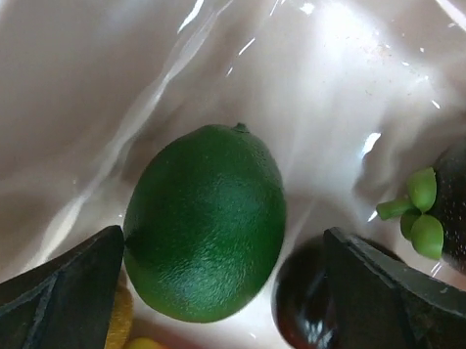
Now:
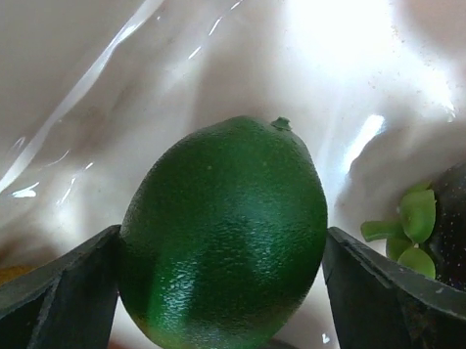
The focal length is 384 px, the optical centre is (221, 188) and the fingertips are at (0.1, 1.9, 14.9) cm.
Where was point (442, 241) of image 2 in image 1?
[444, 202]
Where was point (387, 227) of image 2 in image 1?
[399, 204]
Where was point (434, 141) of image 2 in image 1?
[428, 132]
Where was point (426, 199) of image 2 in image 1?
[427, 174]
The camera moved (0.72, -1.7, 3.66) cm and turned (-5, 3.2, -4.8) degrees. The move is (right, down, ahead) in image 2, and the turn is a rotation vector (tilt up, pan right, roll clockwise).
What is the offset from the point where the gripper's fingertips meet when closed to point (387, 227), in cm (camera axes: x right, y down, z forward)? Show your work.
In image 1: (399, 204)
Lens distortion: small
With the camera's turn undone = (399, 204) rotated by (5, -3.2, 4.8) degrees = (373, 184)
Parallax in y = 184 - 227 = -43 px
Pixels from centre = 184 - 188 = -4 px
Depth = (focal length * move down - pixels from centre * move ahead) / parallax = (384 * (-1.7) - (-4) * 3.66) / (-43) = (-652.8 - (-14.64)) / (-43) = -638.16 / (-43) = 14.8 cm
Right of the camera = (x - centre x) * depth / focal length = (387 - 221) * 14.8 / 384 = 6.4 cm
Down from the camera = (y - centre y) * depth / focal length = (227 - 188) * 14.8 / 384 = 1.5 cm
From the fingertips = (right, down, depth) - fingertips = (6.4, 1.5, 14.8) - (0.1, 1.9, 14.9) = (6.3, -0.4, -0.1) cm
Is that point where the fingertips would close? no
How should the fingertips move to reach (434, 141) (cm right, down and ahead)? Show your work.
In image 1: (428, 132)
Lens distortion: small
With the camera's turn undone = (428, 132) rotated by (5, -3.2, 4.8) degrees = (409, 116)
Parallax in x = 409 - 434 = -25 px
Pixels from centre = 409 - 221 = 188 px
Depth = (focal length * move right - pixels from centre * move ahead) / parallax = (384 * 0.72 - 188 * 3.66) / (-25) = (276.48 - 688.08) / (-25) = -411.6 / (-25) = 16.5 cm
Right of the camera = (x - centre x) * depth / focal length = (434 - 221) * 16.5 / 384 = 9.2 cm
Down from the camera = (y - centre y) * depth / focal length = (141 - 188) * 16.5 / 384 = -2.0 cm
From the fingertips = (right, down, depth) - fingertips = (9.2, -2.0, 16.5) - (0.1, 1.9, 14.9) = (9.1, -3.9, 1.6) cm
Is that point where the fingertips would close? no
